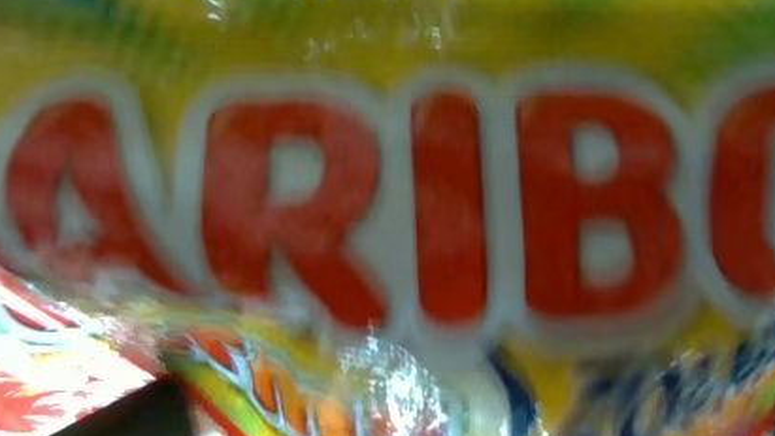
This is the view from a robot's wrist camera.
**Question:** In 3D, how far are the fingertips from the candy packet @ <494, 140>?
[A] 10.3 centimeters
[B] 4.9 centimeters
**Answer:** B

